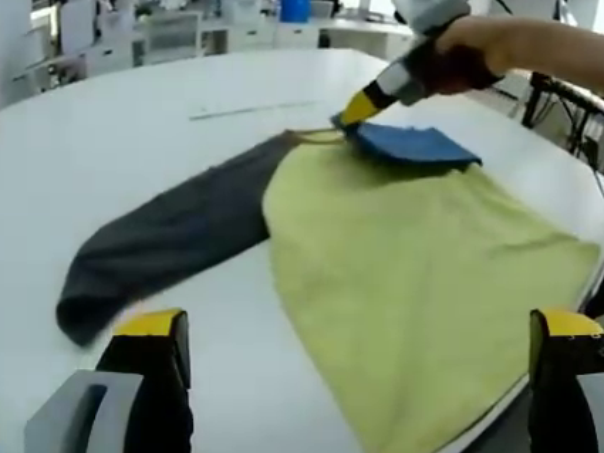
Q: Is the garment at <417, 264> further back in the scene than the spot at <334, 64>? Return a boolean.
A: false
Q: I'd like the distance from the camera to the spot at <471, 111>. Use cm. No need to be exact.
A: The depth is 63 centimetres.
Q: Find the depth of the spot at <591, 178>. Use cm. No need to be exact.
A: Maybe 41 centimetres.
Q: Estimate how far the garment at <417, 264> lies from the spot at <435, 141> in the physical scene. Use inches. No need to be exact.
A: I get 12 inches.
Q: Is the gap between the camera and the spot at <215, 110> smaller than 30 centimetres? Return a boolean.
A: false
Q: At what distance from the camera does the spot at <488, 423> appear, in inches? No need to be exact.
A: Close to 6 inches.
